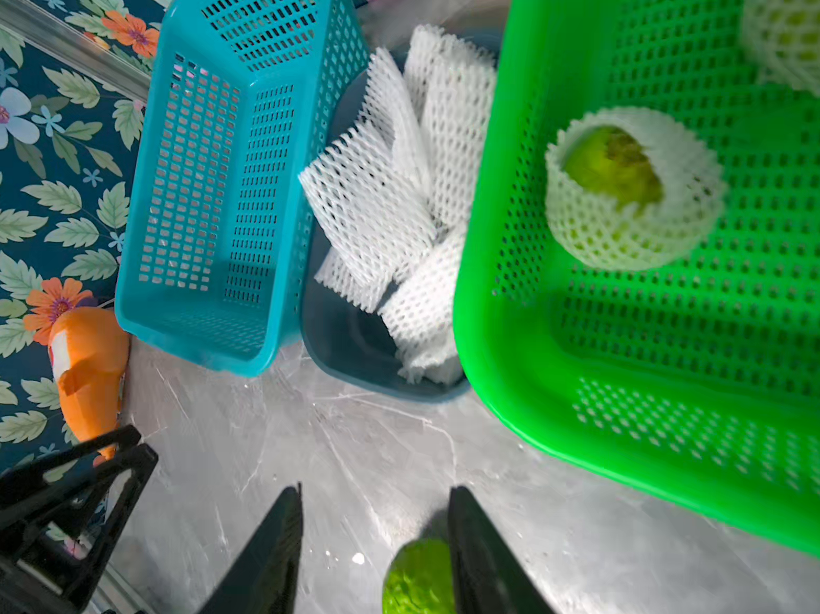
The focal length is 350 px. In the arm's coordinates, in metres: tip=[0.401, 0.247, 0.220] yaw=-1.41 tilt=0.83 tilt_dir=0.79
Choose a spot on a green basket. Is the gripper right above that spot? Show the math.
Green basket: at (674, 375)
Going straight down, the gripper lands at: (513, 421)
Error right in the image ≈ 0.095 m
Error up in the image ≈ 0.032 m
Image right, in the arm's axes = (cos(yaw), sin(yaw)) = (cos(-1.41), sin(-1.41)) = (0.160, -0.987)
Image up, in the arm's axes = (-sin(yaw), cos(yaw)) = (0.987, 0.160)
Move = error right × image right + error up × image up = 0.095 × (0.160, -0.987) + 0.032 × (0.987, 0.160) = (0.047, -0.089) m
Goal = tip + move = (0.401, 0.247) + (0.047, -0.089) = (0.448, 0.158) m
Distance to move = √(0.047² + (-0.089)²) = 0.101 m
Lined up (within 0.02 m)? 0.101 ≥ 0.02, so no
